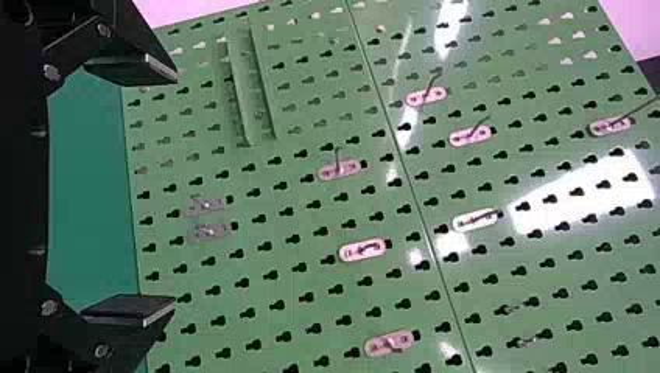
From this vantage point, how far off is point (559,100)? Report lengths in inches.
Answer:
28.5 inches.
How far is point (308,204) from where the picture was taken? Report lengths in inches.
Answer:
27.0 inches.
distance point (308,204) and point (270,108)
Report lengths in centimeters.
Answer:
22.5 centimeters.
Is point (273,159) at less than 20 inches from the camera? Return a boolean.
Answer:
False
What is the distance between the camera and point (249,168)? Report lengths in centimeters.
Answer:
73.9 centimeters.
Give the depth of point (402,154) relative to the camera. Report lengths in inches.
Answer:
27.7 inches.
